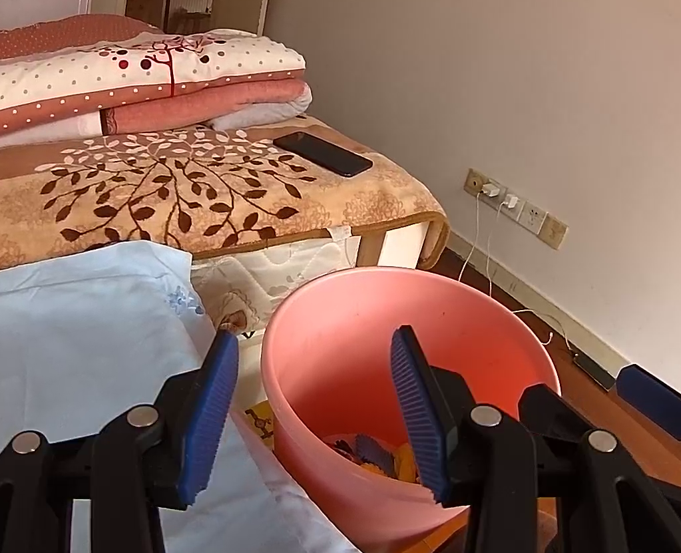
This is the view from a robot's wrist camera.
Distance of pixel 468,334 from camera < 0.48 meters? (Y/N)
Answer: Y
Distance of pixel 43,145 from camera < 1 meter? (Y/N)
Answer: Y
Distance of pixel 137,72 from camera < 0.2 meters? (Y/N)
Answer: N
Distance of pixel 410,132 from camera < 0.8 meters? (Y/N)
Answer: N
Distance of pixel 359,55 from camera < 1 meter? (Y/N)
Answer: N
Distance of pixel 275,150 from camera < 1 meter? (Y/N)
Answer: Y
